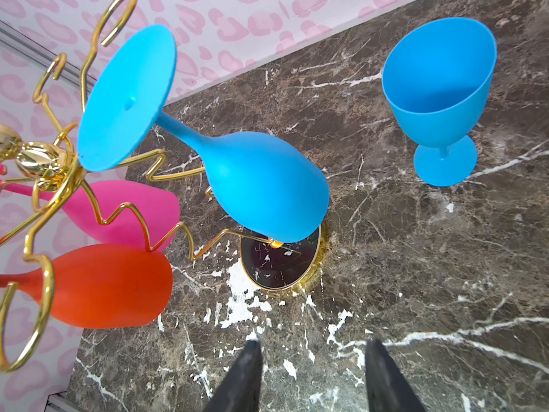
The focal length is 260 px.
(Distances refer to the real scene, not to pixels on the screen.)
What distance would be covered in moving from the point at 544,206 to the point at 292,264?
31.2 centimetres

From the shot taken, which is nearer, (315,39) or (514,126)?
(514,126)

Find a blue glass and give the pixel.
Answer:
(262, 183)

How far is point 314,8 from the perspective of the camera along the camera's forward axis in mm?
502

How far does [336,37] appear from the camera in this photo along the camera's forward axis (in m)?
0.495

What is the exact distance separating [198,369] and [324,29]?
2.086 ft

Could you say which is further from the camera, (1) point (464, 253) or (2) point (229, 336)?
(2) point (229, 336)

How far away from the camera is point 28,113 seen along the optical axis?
0.728 metres

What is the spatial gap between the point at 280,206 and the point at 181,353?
0.421 m

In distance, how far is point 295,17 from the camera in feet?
1.729

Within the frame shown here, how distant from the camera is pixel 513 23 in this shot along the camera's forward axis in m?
0.312

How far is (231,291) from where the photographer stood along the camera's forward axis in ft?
1.555

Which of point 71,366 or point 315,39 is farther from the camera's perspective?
point 71,366

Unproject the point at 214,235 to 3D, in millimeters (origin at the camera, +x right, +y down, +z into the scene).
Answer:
(-113, 54, 538)

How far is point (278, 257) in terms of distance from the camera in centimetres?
41.3

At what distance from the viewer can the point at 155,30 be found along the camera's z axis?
0.466 feet

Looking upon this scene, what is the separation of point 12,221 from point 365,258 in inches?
31.31

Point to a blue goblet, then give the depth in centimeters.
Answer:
(440, 84), 24.9 centimeters

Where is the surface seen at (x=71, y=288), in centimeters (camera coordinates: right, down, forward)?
(-17.1, 6.6, 25.3)
